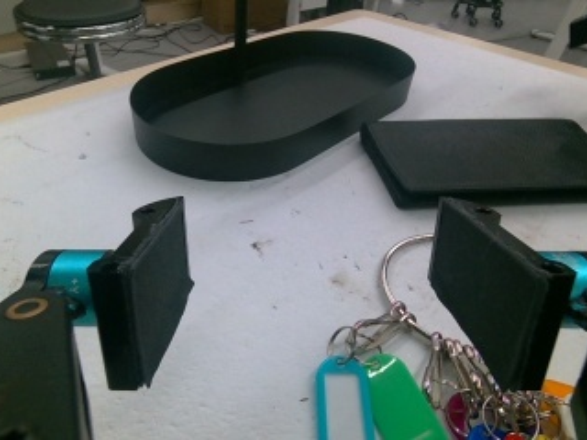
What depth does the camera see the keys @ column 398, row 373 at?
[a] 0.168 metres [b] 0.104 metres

[a] 0.168 metres

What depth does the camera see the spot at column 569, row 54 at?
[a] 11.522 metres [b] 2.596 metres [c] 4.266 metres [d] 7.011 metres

[b] 2.596 metres

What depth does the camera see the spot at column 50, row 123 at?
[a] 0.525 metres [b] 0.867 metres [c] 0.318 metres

[c] 0.318 metres

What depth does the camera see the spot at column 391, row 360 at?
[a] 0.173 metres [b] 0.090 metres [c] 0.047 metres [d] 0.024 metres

[a] 0.173 metres

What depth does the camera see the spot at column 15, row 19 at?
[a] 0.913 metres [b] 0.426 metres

[a] 0.913 metres

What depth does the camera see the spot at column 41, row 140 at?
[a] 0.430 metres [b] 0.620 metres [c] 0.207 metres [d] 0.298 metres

[d] 0.298 metres

